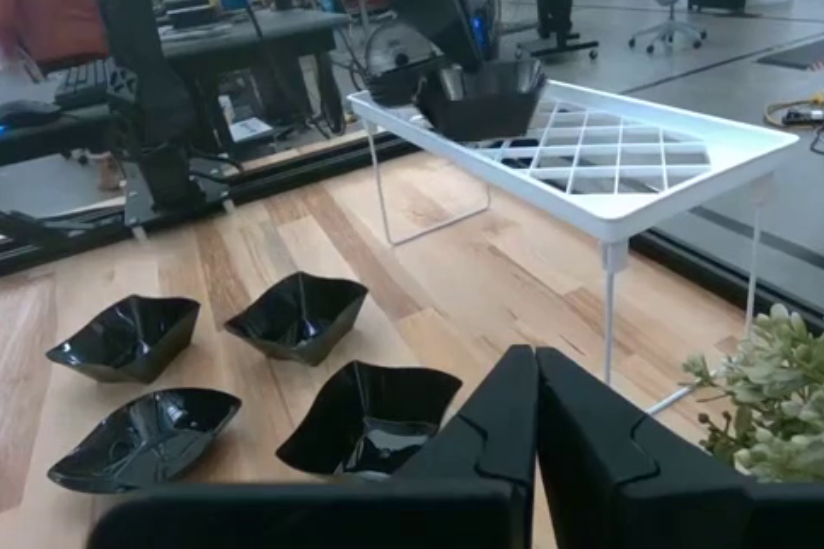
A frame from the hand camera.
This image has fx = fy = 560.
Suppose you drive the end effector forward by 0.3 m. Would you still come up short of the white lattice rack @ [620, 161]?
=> no
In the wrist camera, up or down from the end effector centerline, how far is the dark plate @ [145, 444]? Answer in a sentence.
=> Jog 0.169 m down.
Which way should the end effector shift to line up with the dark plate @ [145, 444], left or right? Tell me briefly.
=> Left for the dark plate @ [145, 444].
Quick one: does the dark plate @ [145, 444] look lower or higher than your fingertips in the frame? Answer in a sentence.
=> The dark plate @ [145, 444] is lower in the frame.
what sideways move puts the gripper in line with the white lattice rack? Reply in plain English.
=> Roughly 0.067 m to the right for the white lattice rack.
